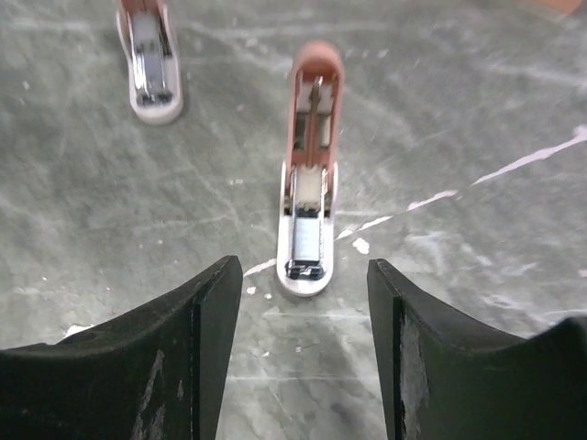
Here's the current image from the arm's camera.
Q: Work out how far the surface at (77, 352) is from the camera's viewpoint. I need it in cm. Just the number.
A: 6.6
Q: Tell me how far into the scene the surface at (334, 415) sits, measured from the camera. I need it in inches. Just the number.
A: 7.0
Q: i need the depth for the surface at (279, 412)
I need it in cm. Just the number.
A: 17.7
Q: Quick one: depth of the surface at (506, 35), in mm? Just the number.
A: 258
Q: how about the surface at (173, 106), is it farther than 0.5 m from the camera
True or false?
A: False
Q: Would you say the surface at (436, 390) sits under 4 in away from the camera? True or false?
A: True
